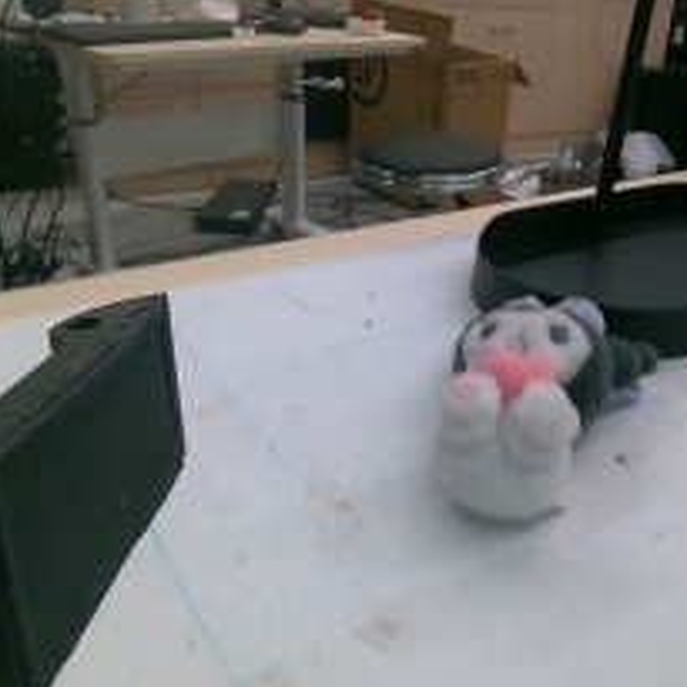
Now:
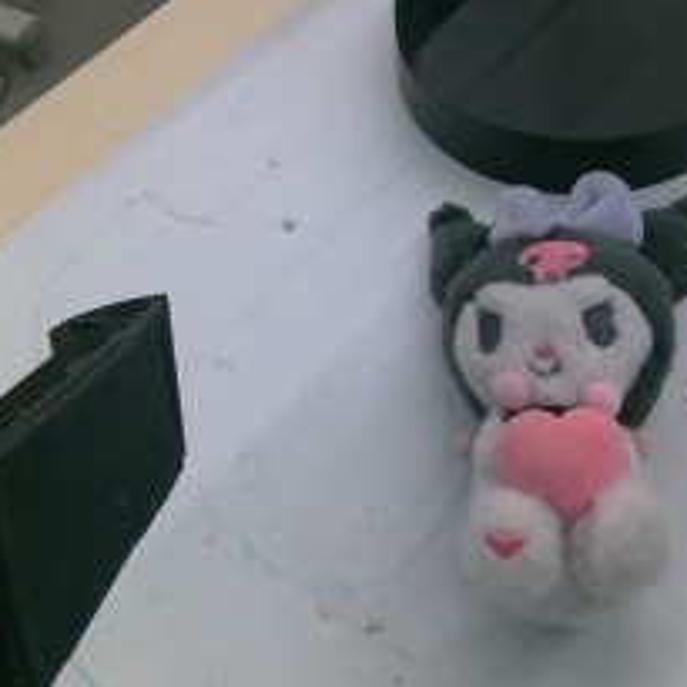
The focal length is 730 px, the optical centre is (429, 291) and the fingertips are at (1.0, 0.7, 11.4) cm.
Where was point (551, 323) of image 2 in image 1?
[528, 325]
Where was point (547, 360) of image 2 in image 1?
[520, 343]
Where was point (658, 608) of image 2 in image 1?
[560, 550]
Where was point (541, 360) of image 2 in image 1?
[516, 342]
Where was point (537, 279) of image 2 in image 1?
[526, 311]
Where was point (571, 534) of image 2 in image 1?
[508, 405]
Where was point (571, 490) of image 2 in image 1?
[516, 378]
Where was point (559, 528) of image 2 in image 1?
[501, 397]
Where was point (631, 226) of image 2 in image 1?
[596, 321]
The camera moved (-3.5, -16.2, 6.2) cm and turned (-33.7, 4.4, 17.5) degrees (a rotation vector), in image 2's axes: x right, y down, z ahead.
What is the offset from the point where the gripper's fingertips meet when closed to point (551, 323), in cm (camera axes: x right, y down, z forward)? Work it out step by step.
Same point in image 1: (528, 325)
Lens distortion: small
Without the rotation = (528, 325) rotated by (33.7, -4.4, -17.5) degrees = (415, -169)
Shift in y = -169 − 323 = -492 px
Pixels from centre = -169 − 291 = -460 px
Depth = (focal length × move down − pixels from centre × move ahead) / shift = (730 × (-16.2) − (-460) × 6.2) / (-492) = (-11826 − (-2852)) / (-492) = -8974 / (-492) = 18.2 cm
Right of the camera = (x − centre x) × depth / focal length = (551 − 429) × 18.2 / 730 = 3.0 cm
Down from the camera = (y − centre y) × depth / focal length = (323 − 291) × 18.2 / 730 = 0.8 cm
Offset = (right, down, depth) − fingertips = (3.0, 0.8, 18.2) − (1.0, 0.7, 11.4) = (2.0, 0.1, 6.8) cm
Would the fingertips close on that exact spot? no
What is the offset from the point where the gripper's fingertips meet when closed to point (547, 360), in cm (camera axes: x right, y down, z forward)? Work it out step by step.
Same point in image 1: (520, 343)
Lens distortion: small
Without the rotation = (520, 343) rotated by (33.7, -4.4, -17.5) degrees = (412, -143)
Shift in y = -143 − 360 = -503 px
Pixels from centre = -143 − 291 = -434 px
Depth = (focal length × move down − pixels from centre × move ahead) / shift = (730 × (-16.2) − (-434) × 6.2) / (-503) = (-11826 − (-2690.8)) / (-503) = -9135.2 / (-503) = 18.2 cm
Right of the camera = (x − centre x) × depth / focal length = (547 − 429) × 18.2 / 730 = 2.9 cm
Down from the camera = (y − centre y) × depth / focal length = (360 − 291) × 18.2 / 730 = 1.7 cm
Offset = (right, down, depth) − fingertips = (2.9, 1.7, 18.2) − (1.0, 0.7, 11.4) = (1.9, 1.0, 6.8) cm
Would the fingertips close on that exact spot? no
